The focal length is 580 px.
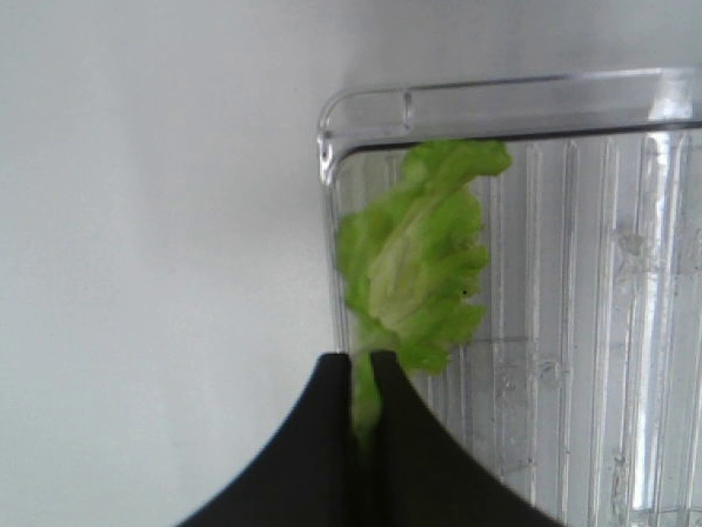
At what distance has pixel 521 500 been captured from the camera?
70 millimetres

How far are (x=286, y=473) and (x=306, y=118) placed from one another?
12.1 cm

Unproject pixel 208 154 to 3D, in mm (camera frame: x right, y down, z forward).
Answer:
(-44, -33, 178)

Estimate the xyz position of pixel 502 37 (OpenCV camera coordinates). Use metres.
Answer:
(0.044, -0.066, 0.167)

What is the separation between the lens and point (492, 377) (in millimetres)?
200

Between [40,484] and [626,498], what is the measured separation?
21.0 cm

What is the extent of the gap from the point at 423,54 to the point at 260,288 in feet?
0.29

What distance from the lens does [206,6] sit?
165 mm

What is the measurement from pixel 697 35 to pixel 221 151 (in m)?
0.14

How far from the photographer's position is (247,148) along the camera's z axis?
177 millimetres

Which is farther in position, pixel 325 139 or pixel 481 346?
pixel 481 346

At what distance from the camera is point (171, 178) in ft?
0.59

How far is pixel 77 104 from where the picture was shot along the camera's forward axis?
173 millimetres

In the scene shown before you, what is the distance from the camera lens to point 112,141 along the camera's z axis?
17.7 centimetres

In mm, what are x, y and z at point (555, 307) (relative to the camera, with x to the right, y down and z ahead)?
(67, 14, 192)

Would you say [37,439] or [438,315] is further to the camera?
[37,439]

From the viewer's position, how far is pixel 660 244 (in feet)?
0.61

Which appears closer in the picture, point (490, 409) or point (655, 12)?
point (655, 12)

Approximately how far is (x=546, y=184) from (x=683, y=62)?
0.168 ft

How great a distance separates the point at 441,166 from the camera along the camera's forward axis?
0.578 ft

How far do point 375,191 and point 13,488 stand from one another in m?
0.17
